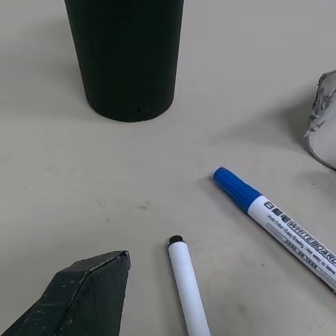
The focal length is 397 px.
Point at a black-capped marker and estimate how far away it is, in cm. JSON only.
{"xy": [194, 316], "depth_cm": 14.8}
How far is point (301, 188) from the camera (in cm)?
21.0
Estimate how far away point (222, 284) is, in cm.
16.7
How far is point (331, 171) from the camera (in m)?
0.221
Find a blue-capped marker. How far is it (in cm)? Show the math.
Position in the image: (308, 254)
Opposite edges: (300, 261), (317, 241)
Size in the image = √((317 − 300)² + (261 − 241)²) = 26 px
Real size ≈ 1.2 cm
Depth = focal length × real size / size in the image = 397 × 1.2 / 26 = 18.3 cm
